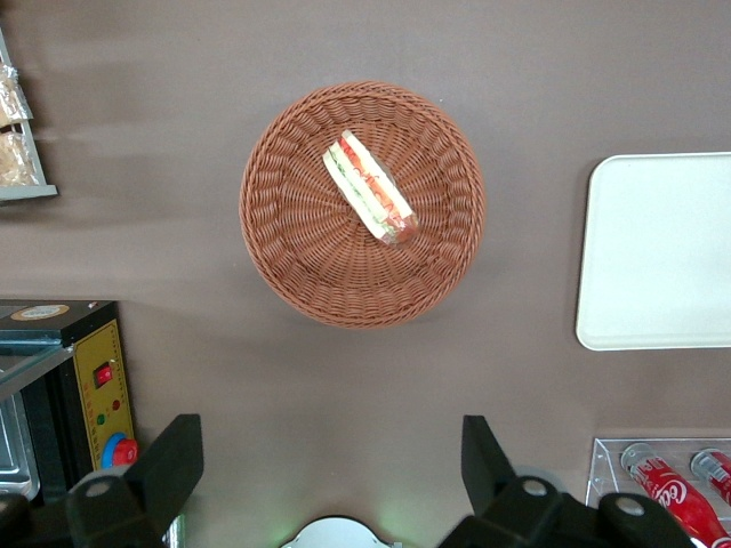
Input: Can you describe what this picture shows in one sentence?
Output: A wrapped sandwich lies in a round wicker basket on a grey-brown surface, with a pale tray, red bottles in a clear container and a black and yellow appliance around it.
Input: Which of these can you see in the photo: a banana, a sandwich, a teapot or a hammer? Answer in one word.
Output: Sandwich
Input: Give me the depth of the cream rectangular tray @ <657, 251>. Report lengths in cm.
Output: around 59.1 centimeters
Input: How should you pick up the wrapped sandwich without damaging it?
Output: Grip it gently around the middle so the soft bread isn't crushed.
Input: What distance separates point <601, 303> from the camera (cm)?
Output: around 61.0 centimeters
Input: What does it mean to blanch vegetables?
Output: Briefly boiling, then chilling them
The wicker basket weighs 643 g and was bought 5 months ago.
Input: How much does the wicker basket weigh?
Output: The wicker basket weighs 643 g.
